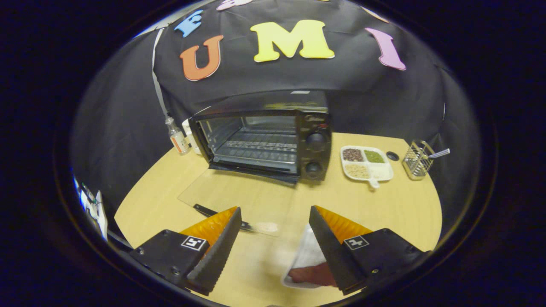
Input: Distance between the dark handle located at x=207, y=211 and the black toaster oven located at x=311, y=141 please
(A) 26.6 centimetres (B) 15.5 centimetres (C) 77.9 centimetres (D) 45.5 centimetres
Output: (A) 26.6 centimetres
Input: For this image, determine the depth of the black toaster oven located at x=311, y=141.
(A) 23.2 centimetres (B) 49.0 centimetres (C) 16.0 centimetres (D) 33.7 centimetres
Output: (A) 23.2 centimetres
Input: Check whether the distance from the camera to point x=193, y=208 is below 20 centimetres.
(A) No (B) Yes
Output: (A) No
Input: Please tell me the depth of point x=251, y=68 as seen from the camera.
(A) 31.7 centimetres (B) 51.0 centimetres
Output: (B) 51.0 centimetres
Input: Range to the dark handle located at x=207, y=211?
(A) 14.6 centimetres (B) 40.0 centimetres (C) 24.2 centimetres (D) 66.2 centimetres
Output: (C) 24.2 centimetres
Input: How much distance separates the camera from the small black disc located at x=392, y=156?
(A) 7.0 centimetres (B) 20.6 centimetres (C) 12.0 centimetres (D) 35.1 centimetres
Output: (D) 35.1 centimetres
